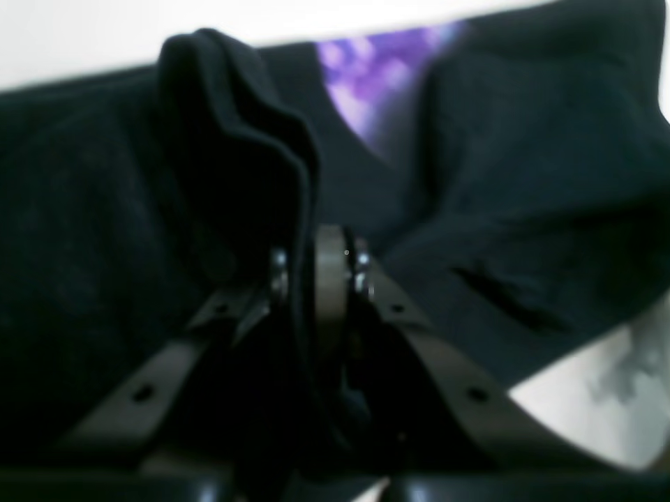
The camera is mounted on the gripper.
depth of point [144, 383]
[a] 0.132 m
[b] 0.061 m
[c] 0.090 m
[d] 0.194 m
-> [b] 0.061 m
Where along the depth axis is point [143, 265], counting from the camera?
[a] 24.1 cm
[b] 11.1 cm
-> [b] 11.1 cm
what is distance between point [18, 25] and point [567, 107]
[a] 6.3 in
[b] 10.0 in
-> [b] 10.0 in
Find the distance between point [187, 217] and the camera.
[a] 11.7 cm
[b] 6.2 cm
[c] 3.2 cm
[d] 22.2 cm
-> [a] 11.7 cm
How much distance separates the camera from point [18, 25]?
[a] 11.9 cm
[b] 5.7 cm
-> [a] 11.9 cm
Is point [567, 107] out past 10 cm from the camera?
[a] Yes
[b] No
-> [a] Yes
